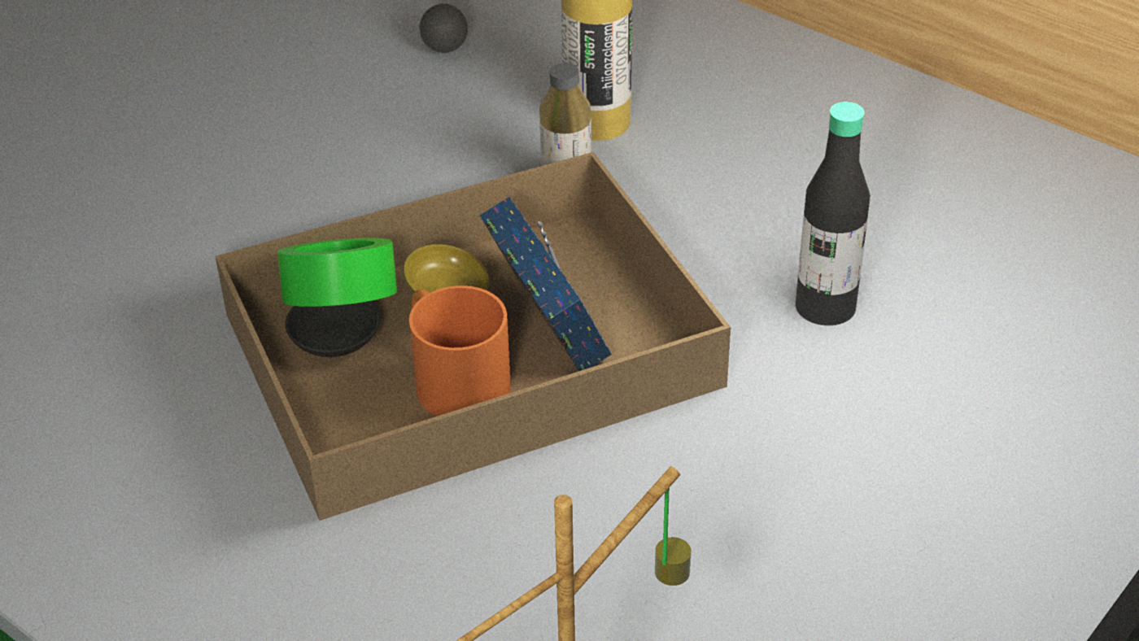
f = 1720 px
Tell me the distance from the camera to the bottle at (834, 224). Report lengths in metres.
1.60 m
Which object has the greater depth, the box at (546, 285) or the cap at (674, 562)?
the box
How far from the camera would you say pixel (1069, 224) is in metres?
1.79 m
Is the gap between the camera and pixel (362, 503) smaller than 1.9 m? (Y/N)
Y
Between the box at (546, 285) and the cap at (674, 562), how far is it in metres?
0.43 m
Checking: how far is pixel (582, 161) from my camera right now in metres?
1.77 m
